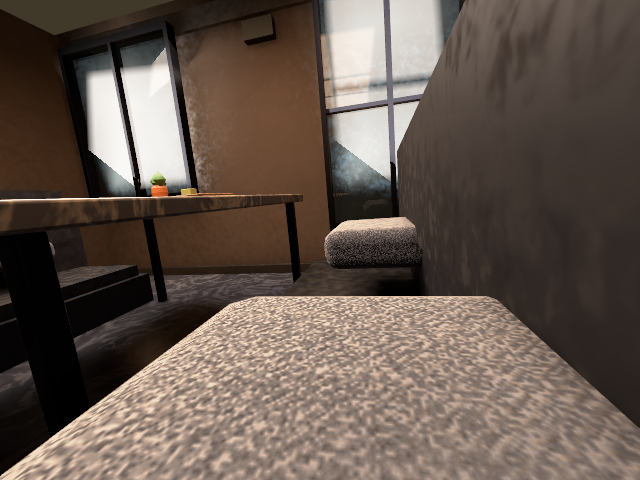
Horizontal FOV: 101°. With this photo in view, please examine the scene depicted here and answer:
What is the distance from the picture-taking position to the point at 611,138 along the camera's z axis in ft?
0.42

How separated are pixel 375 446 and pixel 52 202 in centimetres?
56.3

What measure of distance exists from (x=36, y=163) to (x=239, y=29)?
7.152ft

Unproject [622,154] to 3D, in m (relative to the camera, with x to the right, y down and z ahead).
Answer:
(0.140, -0.040, 0.123)

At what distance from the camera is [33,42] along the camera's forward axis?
2.41m

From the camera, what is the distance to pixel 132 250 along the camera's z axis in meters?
2.98

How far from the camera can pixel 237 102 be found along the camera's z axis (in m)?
2.44

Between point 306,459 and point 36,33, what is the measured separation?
13.156ft

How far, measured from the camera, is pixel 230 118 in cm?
247.9

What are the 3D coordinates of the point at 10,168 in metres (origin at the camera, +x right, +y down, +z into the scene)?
(-2.588, -0.598, 2.220)

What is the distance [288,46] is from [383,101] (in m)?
0.98

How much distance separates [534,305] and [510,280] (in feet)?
0.13

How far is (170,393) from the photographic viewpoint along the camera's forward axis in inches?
6.71

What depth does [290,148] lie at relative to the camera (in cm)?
240.9

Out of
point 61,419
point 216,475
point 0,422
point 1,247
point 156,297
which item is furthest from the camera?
point 156,297

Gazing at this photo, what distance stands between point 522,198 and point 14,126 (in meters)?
3.56

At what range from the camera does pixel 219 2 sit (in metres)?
2.28

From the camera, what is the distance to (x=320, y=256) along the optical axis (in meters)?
2.53

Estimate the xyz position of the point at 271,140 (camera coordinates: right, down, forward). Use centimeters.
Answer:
(-44.4, -91.2, 243.3)

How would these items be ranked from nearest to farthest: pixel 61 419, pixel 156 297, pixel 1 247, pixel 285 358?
pixel 285 358
pixel 1 247
pixel 61 419
pixel 156 297

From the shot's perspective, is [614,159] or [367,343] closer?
[614,159]

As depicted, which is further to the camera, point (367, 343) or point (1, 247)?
point (1, 247)

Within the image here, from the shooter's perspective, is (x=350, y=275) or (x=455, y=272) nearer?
(x=455, y=272)
